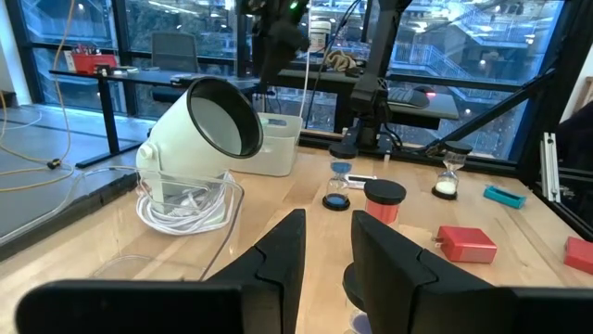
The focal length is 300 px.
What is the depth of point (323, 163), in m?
0.677
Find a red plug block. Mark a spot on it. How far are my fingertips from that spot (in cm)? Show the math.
Where the fingertips would meet: pixel (327, 222), depth ≈ 11.0 cm
Red plug block: pixel (468, 246), depth ≈ 37.2 cm
Forward = object depth − fingertip depth = 37.2 − 11.0 = 26.2 cm
Right of the fingertips ≈ 20.1 cm
Down from the fingertips ≈ 7.6 cm
Total distance = √(forward² + right² + down²) = √(26.2² + 20.1² + 7.6²) = 33.9 cm
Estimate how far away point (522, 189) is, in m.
0.630
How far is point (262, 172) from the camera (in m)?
0.589
